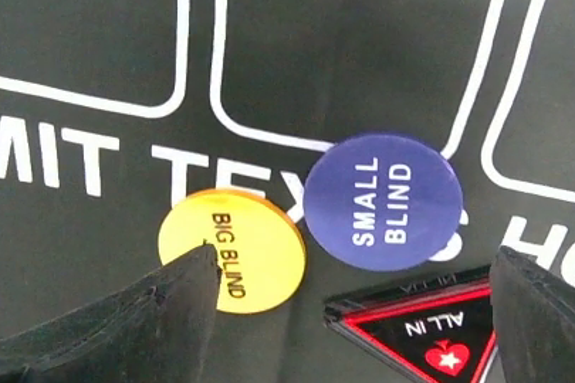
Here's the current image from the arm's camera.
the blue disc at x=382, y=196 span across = 4.7 centimetres
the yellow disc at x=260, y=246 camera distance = 17.9 centimetres
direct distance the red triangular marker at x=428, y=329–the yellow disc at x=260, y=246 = 6.3 centimetres
